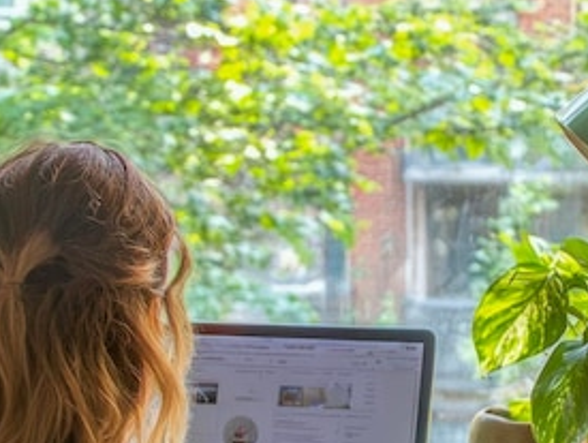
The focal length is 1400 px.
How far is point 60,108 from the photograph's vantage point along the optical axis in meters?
2.26

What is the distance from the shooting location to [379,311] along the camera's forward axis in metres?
2.02

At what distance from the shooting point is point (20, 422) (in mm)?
1012

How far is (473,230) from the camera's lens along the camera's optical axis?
6.57 ft

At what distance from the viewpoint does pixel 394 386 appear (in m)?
1.63

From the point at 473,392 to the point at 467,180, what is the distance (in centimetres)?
30

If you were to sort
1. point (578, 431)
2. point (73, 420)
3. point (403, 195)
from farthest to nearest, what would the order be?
point (403, 195)
point (578, 431)
point (73, 420)

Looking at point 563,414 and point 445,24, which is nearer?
point 563,414

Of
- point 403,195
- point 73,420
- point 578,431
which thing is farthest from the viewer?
point 403,195

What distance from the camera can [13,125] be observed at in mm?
2251

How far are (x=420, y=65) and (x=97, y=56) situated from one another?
518mm

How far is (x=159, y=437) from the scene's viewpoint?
43.5 inches

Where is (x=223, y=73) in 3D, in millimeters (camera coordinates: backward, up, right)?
(-2181, 225, -107)

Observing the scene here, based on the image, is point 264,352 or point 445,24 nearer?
point 264,352

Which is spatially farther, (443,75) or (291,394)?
(443,75)

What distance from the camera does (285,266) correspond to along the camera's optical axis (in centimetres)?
208

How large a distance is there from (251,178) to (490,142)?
1.28 feet

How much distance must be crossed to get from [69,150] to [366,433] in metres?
0.67

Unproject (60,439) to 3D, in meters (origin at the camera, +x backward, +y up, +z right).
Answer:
(-1.01, -0.16, -0.17)

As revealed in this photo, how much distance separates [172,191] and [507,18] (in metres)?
0.57

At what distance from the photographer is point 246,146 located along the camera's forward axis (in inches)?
86.8

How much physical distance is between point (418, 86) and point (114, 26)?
49 centimetres

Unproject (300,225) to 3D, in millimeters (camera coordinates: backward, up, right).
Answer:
(-2098, -7, 10)
